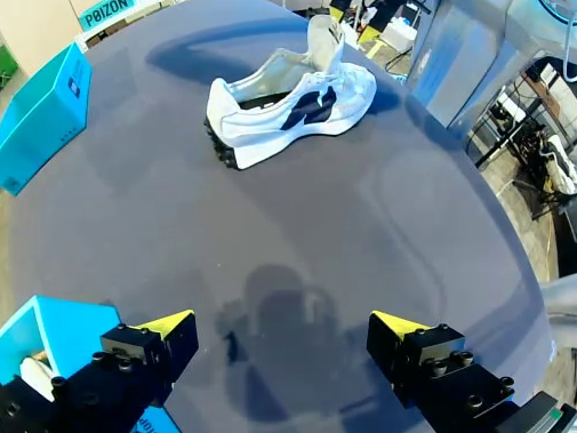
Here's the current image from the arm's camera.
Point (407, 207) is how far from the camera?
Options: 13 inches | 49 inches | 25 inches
13 inches
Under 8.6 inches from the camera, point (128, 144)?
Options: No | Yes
No
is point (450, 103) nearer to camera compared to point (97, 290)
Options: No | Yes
No
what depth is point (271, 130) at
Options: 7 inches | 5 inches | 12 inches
12 inches
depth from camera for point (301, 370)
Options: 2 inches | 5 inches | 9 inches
9 inches
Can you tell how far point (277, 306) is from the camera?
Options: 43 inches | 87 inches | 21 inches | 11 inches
11 inches
